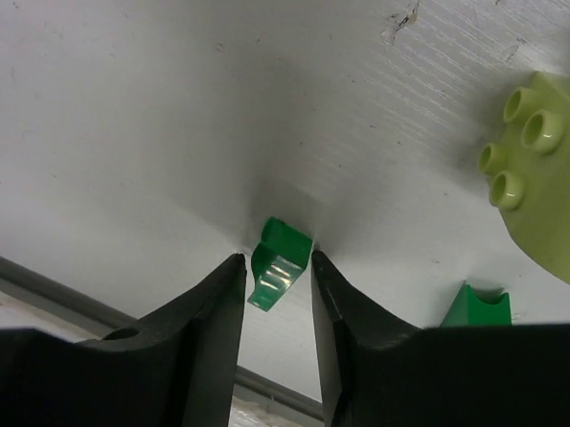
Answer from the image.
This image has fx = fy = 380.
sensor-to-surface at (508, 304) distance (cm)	13.8
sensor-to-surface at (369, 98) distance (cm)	10.9
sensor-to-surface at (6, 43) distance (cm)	12.2
